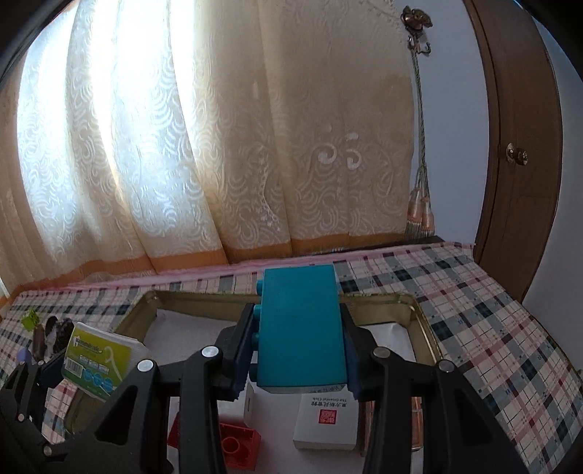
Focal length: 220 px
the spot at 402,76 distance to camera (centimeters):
22.0
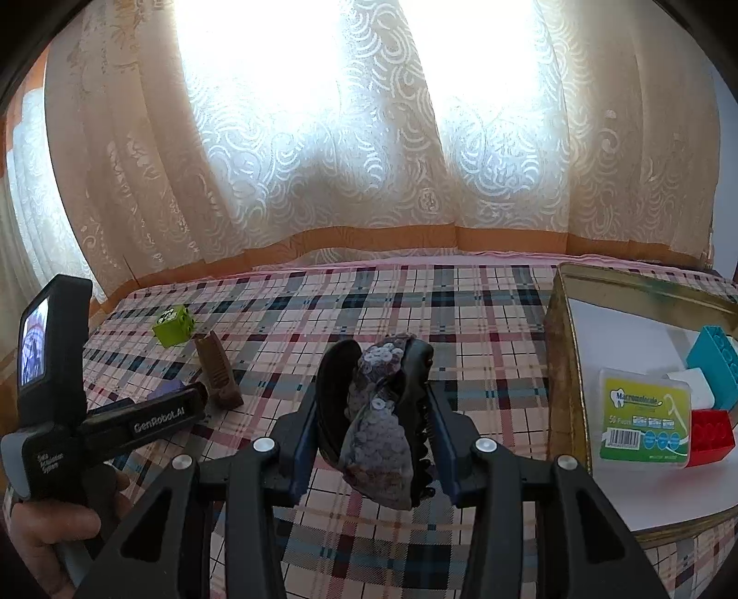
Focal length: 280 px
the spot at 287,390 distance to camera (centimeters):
19.9
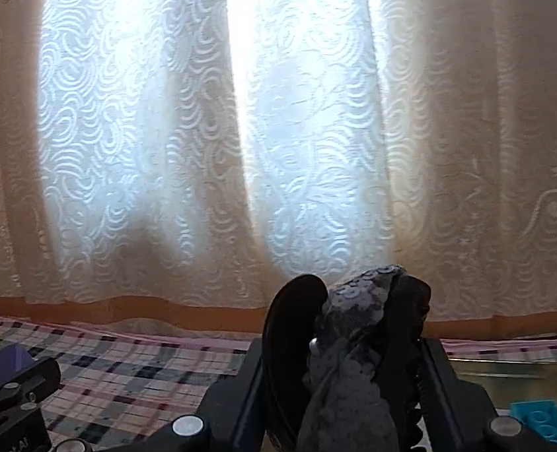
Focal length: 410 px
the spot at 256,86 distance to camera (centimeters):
39.0
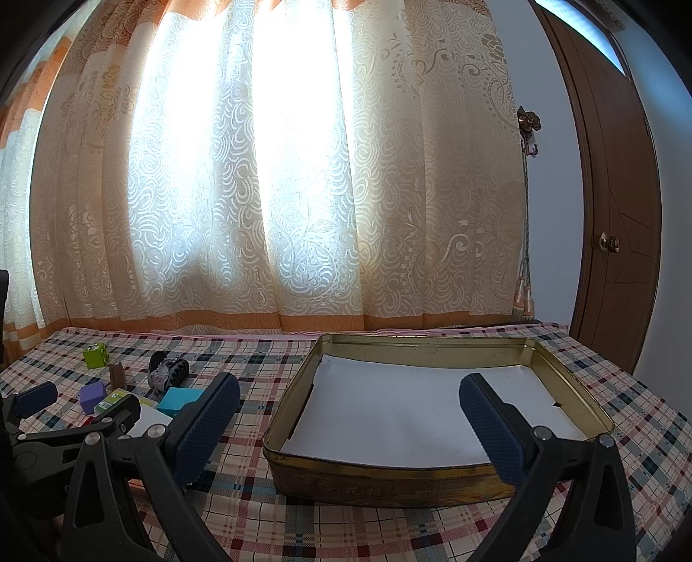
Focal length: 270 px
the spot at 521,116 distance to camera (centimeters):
40.6
